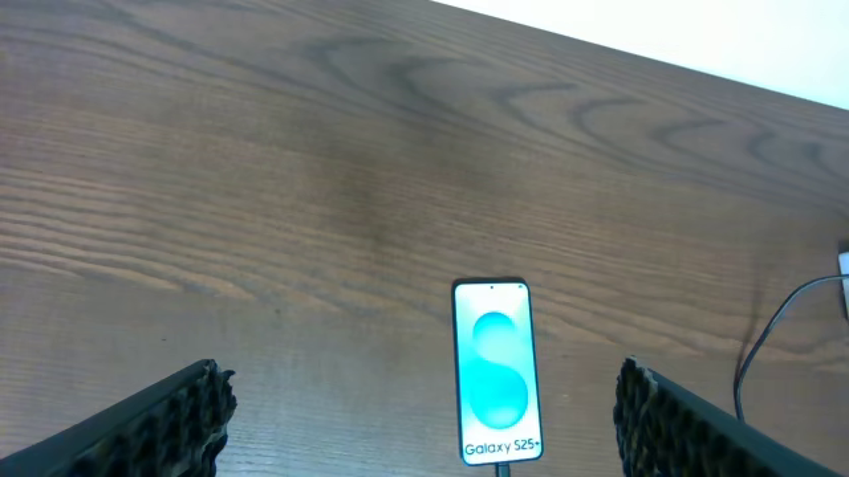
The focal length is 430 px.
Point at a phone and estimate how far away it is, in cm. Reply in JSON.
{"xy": [499, 416], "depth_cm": 37.9}
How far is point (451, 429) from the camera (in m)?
0.375
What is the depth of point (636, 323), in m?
0.436
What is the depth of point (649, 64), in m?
0.523
